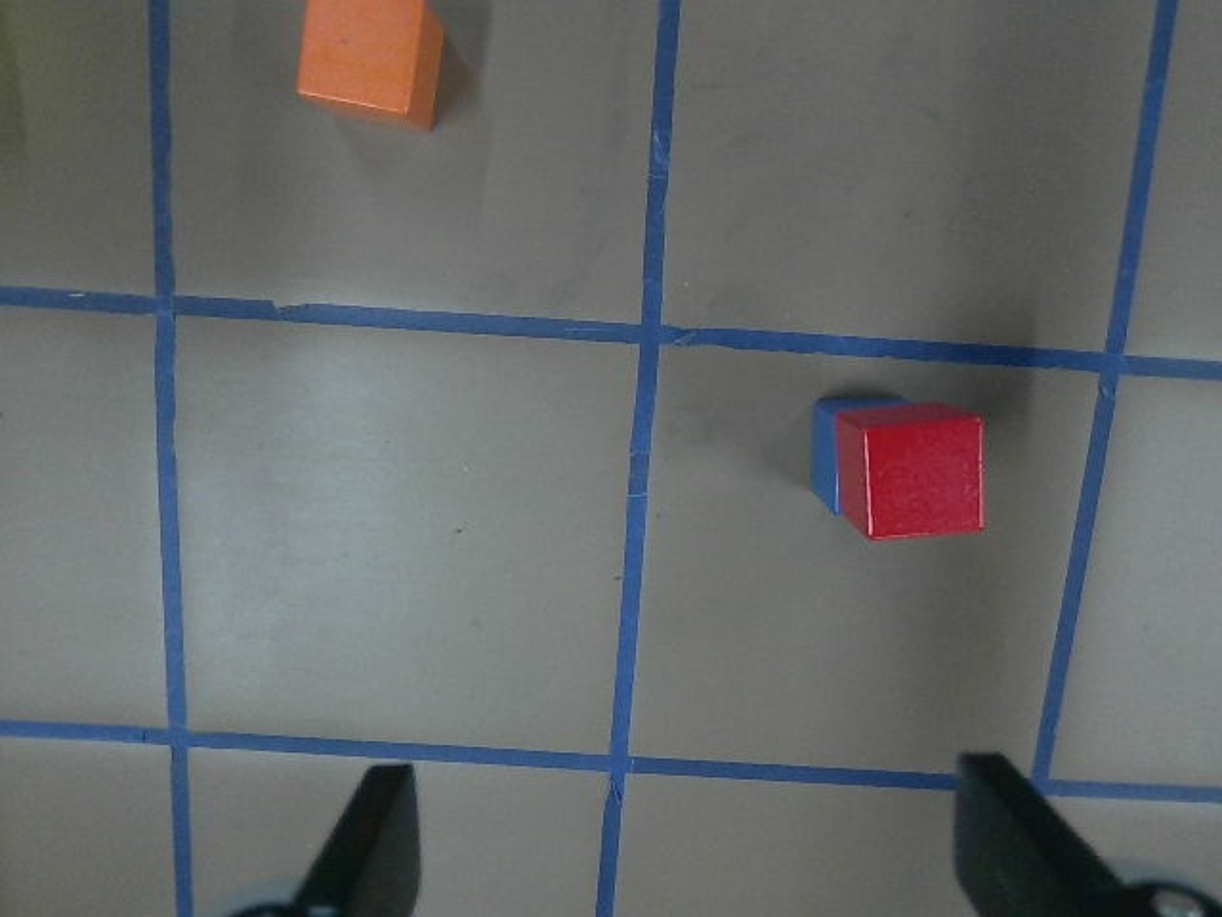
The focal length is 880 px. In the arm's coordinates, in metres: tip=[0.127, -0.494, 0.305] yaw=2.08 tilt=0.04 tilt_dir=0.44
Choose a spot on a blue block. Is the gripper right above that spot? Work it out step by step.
Blue block: pixel (825, 478)
Where the gripper would land: (641, 490)
Gap right in the image ~ 0.090 m
Gap up in the image ~ 0.009 m
Image right, in the arm's axes = (cos(yaw), sin(yaw)) = (cos(2.08), sin(2.08)) = (-0.487, 0.873)
Image up, in the arm's axes = (-sin(yaw), cos(yaw)) = (-0.873, -0.487)
Move = gap right * image right + gap up * image up = 0.090 * (-0.487, 0.873) + 0.009 * (-0.873, -0.487) = (-0.052, 0.074) m
Goal = tip + move = (0.127, -0.494) + (-0.052, 0.074) = (0.075, -0.420) m
Distance to move = sqrt((-0.052)**2 + 0.074**2) = 0.090 m
Lined up (within 0.02 m)? 0.090 >= 0.02, so no
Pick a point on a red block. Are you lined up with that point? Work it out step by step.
Red block: pixel (909, 459)
Where the gripper would land: (641, 490)
Gap right in the image ~ 0.110 m
Gap up in the image ~ 0.028 m
Image right, in the arm's axes = (cos(yaw), sin(yaw)) = (cos(2.08), sin(2.08)) = (-0.487, 0.873)
Image up, in the arm's axes = (-sin(yaw), cos(yaw)) = (-0.873, -0.487)
Move = gap right * image right + gap up * image up = 0.110 * (-0.487, 0.873) + 0.028 * (-0.873, -0.487) = (-0.078, 0.082) m
Goal = tip + move = (0.127, -0.494) + (-0.078, 0.082) = (0.049, -0.412) m
Distance to move = sqrt((-0.078)**2 + 0.082**2) = 0.113 m
Lined up (within 0.02 m)? 0.113 >= 0.02, so no
